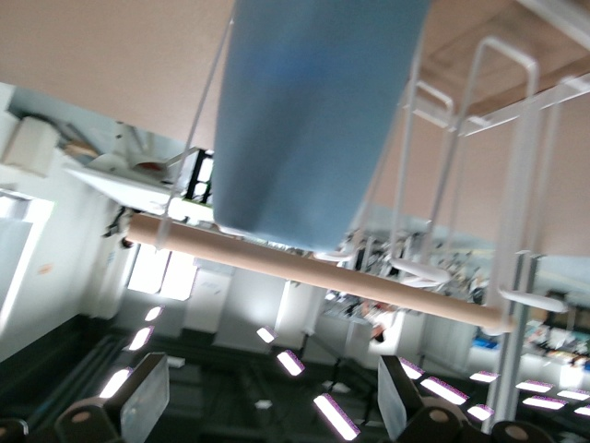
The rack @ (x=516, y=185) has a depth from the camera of 10.0 inches.
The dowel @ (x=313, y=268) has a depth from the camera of 7.5 inches.
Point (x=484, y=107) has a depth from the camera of 11.7 inches.
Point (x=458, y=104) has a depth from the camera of 11.8 inches.
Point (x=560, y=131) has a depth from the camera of 11.9 inches.
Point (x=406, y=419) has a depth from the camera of 4.4 inches.
